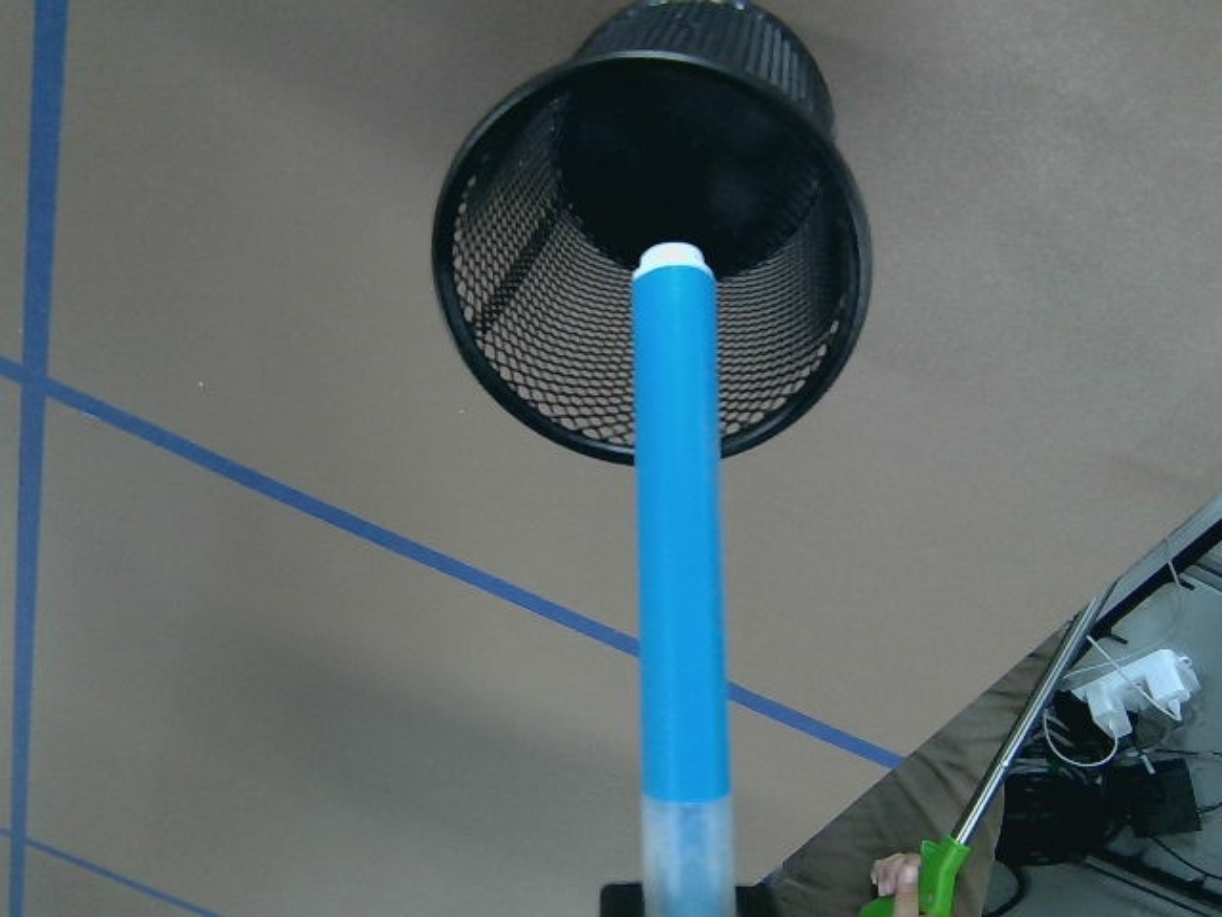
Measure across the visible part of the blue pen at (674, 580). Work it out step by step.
Actual span ≈ 1.3 cm
Edges: (638, 581), (722, 579)
Apparent span = √((722 − 638)² + (581 − 579)²) = 84 px
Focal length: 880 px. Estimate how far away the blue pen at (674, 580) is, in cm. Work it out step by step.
Depth = focal length × actual span / apparent span = 880 × 1.3 / 84 = 13.6 cm
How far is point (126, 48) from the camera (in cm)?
27.3
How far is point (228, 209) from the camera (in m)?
0.293
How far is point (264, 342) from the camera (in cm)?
31.8
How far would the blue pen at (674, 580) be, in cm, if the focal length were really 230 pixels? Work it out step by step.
Depth = focal length × actual span / apparent span = 230 × 1.3 / 84 = 3.6 cm
